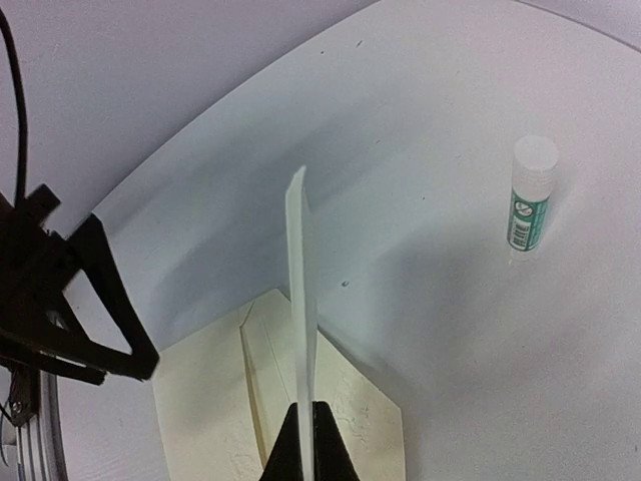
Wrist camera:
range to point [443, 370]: 0.166 meters
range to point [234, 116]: 0.386 meters
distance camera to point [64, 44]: 0.292 meters
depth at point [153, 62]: 0.367 meters
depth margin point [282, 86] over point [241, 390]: 0.171 meters
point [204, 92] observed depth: 0.428 meters
